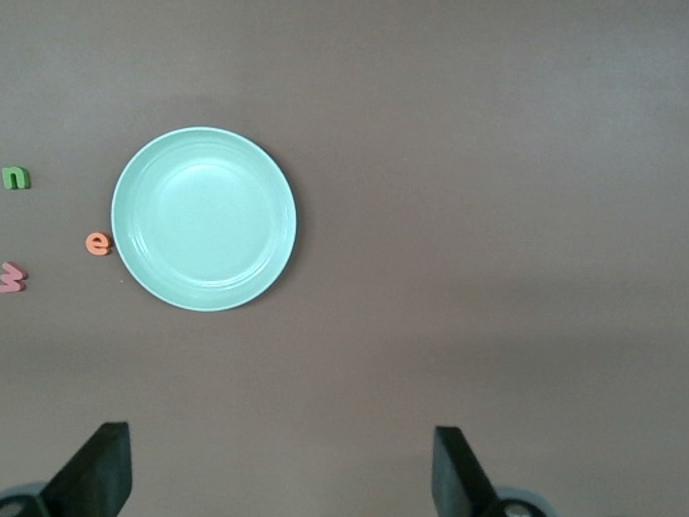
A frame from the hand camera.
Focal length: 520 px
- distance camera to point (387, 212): 58 centimeters
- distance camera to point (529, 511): 11 centimeters
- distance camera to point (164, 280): 57 centimeters
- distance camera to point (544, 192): 58 centimeters
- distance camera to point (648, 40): 56 centimeters
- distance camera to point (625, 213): 59 centimeters
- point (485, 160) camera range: 57 centimeters
